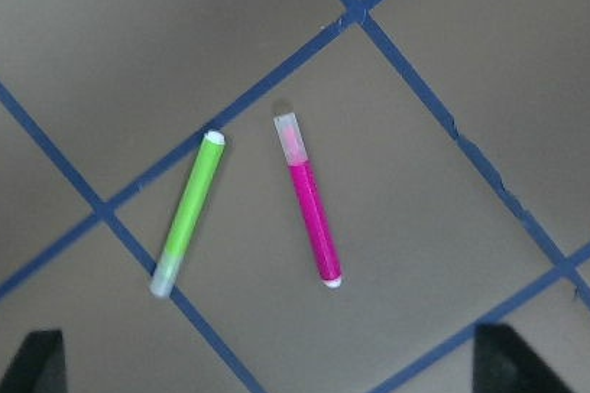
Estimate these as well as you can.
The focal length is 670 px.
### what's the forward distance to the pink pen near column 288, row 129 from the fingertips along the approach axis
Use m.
Approx. 0.321 meters.

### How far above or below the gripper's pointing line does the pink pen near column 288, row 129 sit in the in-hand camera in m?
Offset is 0.002 meters up.

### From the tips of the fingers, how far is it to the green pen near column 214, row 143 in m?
The fingertips are 0.322 meters from the green pen near column 214, row 143.

